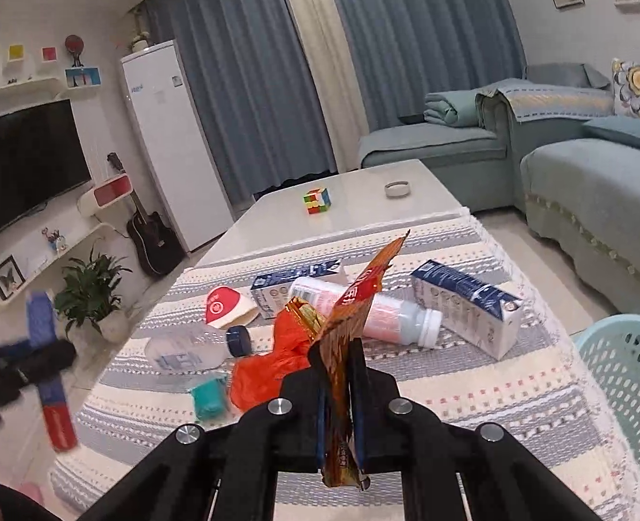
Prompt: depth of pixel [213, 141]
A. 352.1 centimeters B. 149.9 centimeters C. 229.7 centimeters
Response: C

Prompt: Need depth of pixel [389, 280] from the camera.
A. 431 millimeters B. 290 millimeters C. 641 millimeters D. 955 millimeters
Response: A

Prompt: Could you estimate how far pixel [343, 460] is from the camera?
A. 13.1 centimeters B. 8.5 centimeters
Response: B

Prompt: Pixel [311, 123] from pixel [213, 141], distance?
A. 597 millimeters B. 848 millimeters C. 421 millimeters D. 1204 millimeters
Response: B

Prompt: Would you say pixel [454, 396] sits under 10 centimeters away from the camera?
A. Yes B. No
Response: B

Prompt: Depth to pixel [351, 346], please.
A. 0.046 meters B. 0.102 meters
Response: B

